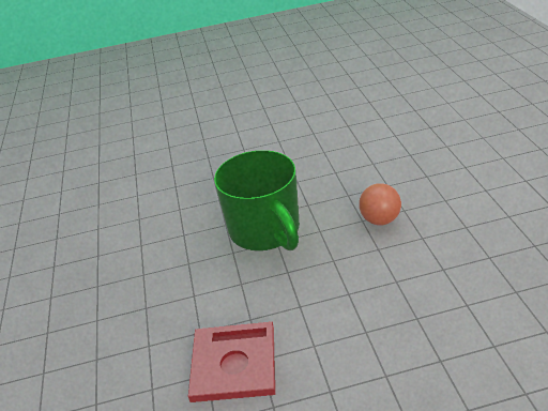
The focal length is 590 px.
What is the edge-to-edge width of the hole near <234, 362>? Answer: 2.2 cm
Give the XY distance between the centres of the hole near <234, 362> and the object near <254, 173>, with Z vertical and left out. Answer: 16.8 cm
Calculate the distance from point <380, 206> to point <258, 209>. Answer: 11.3 cm
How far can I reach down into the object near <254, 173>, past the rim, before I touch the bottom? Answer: 6.1 cm
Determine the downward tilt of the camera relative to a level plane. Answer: 38°
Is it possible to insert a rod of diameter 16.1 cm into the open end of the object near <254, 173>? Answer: no
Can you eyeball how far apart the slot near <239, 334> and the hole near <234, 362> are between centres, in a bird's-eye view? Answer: 2.6 cm
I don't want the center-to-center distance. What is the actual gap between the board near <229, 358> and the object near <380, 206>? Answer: 14.2 cm
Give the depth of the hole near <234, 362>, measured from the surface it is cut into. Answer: 0.4 cm
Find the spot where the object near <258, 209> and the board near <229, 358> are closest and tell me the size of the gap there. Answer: 7.1 cm
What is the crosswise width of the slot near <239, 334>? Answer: 0.9 cm
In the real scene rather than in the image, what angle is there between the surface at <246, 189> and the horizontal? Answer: 88°
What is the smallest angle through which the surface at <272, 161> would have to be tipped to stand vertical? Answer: 2°
